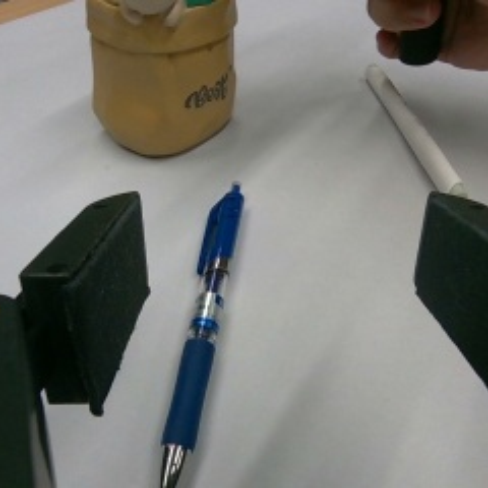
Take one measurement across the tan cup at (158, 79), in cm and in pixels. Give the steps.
Real size ≈ 7.7 cm
Edge pixels: (94, 79), (234, 79)
Size in the image = 234 - 94 = 140 px
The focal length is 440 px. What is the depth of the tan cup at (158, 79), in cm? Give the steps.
Depth = focal length × real size / size in the image = 440 × 7.7 / 140 = 24.2 cm
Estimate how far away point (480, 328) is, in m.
0.088
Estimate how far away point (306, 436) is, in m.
0.152
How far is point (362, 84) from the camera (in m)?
0.326
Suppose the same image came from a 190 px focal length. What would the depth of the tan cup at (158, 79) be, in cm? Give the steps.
Depth = focal length × real size / size in the image = 190 × 7.7 / 140 = 10.4 cm
